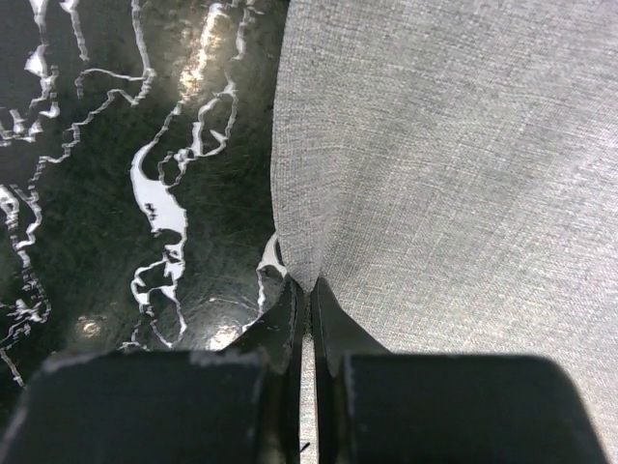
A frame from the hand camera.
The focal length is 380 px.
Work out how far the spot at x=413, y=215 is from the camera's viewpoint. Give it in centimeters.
13.3 centimeters.
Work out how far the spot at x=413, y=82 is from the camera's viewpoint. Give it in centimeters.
11.4 centimeters.
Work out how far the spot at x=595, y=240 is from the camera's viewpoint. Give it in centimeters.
13.5 centimeters.
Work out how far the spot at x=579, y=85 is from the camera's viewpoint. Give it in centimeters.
11.3 centimeters.
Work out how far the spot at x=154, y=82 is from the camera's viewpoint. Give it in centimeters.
11.8 centimeters.
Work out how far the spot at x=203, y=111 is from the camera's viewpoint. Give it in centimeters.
12.2 centimeters.
